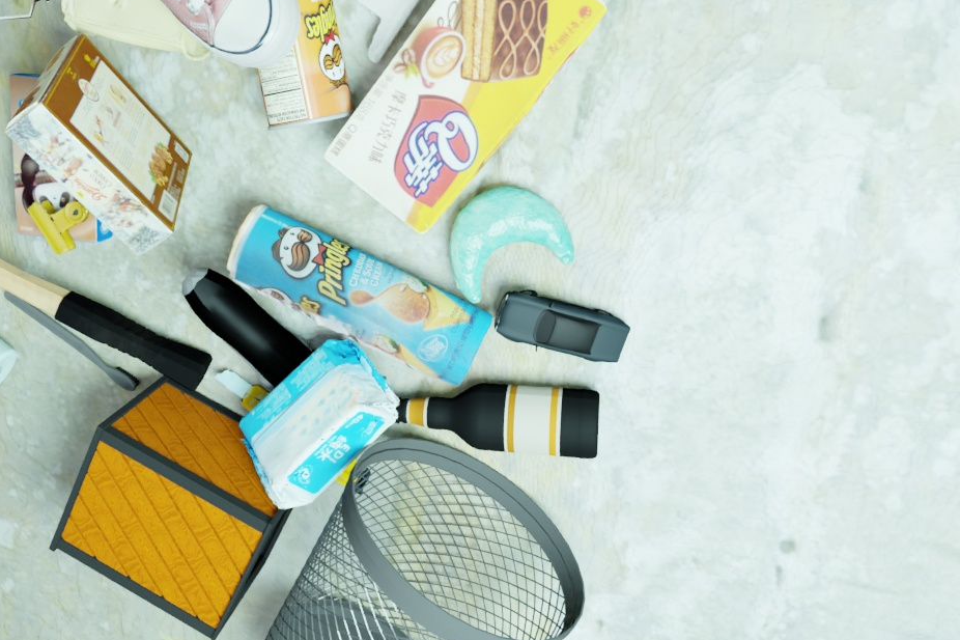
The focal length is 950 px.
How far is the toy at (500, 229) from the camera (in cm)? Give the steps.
Edges: (451, 266), (563, 217)
Physical span across the view: about 10.3 cm
Apparent span = sqrt((563 - 451)^2 + (266 - 217)^2) = 122 px
Depth = focal length * physical span / apparent span = 950 * 10.3 / 122 = 80.2 cm
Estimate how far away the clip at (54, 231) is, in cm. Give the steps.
Edges: (28, 212), (89, 213)
Physical span across the view: about 5.6 cm
Apparent span = sqrt((89 - 28)^2 + (213 - 212)^2) = 61 px
Depth = focal length * physical span / apparent span = 950 * 5.6 / 61 = 87.2 cm
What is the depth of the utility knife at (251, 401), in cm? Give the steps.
Edges: (218, 372), (349, 472)
Physical span across the view: about 15.8 cm
Apparent span = sqrt((349 - 218)^2 + (472 - 372)^2) = 165 px
Depth = focal length * physical span / apparent span = 950 * 15.8 / 165 = 91.0 cm
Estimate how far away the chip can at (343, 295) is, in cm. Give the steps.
Edges: (235, 236), (476, 352)
Physical span across the view: about 23.4 cm
Apparent span = sqrt((476 - 235)^2 + (352 - 236)^2) = 267 px
Depth = focal length * physical span / apparent span = 950 * 23.4 / 267 = 83.3 cm
